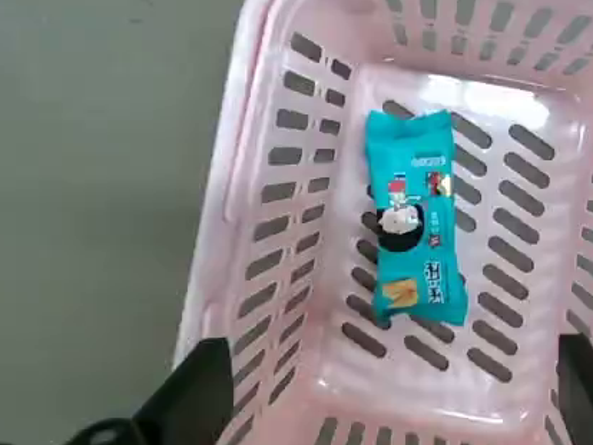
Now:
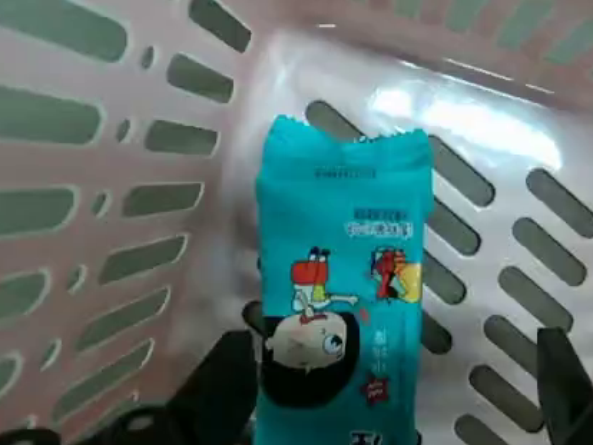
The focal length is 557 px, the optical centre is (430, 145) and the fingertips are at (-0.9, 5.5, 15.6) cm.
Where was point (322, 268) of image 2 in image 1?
[402, 183]
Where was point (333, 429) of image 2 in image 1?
[416, 261]
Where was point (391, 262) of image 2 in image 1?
[435, 178]
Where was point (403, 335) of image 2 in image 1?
[445, 213]
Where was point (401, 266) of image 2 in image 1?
[440, 179]
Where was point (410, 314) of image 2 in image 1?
[447, 203]
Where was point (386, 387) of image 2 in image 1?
[439, 239]
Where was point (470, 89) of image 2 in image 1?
[472, 84]
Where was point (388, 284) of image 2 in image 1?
[435, 188]
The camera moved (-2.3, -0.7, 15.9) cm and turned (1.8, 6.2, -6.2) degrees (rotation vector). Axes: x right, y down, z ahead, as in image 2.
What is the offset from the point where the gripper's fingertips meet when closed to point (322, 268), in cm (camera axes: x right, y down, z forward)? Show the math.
In image 1: (402, 183)
Lens distortion: small
With the camera's turn undone = (402, 183) rotated by (-1.8, -6.2, 6.2) degrees = (336, 195)
Disparity in y = 195 - 268 = -73 px
Pixels from centre = 195 - 145 = 50 px
Depth = (focal length * move down - pixels from centre * move ahead) / disparity = (557 * (-0.7) - 50 * 15.9) / (-73) = (-389.9 - 795) / (-73) = -1184.9 / (-73) = 16.2 cm
Right of the camera = (x - centre x) * depth / focal length = (322 - 430) * 16.2 / 557 = -3.1 cm
Down from the camera = (y - centre y) * depth / focal length = (268 - 145) * 16.2 / 557 = 3.6 cm
From the fingertips = (right, down, depth) - fingertips = (-3.1, 3.6, 16.2) - (-0.9, 5.5, 15.6) = (-2.2, -1.9, 0.6) cm
Between the fingers? maybe
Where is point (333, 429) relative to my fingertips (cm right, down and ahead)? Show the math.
In image 1: (416, 261)
Lens distortion: small
With the camera's turn undone = (416, 261) rotated by (-1.8, -6.2, 6.2) degrees = (341, 275)
Disparity in y = 275 - 429 = -154 px
Pixels from centre = 275 - 145 = 130 px
Depth = (focal length * move down - pixels from centre * move ahead) / disparity = (557 * (-0.7) - 130 * 15.9) / (-154) = (-389.9 - 2067) / (-154) = -2456.9 / (-154) = 16.0 cm
Right of the camera = (x - centre x) * depth / focal length = (333 - 430) * 16.0 / 557 = -2.8 cm
Down from the camera = (y - centre y) * depth / focal length = (429 - 145) * 16.0 / 557 = 8.2 cm
From the fingertips = (right, down, depth) - fingertips = (-2.8, 8.2, 16.0) - (-0.9, 5.5, 15.6) = (-1.9, 2.7, 0.4) cm
Between the fingers? no
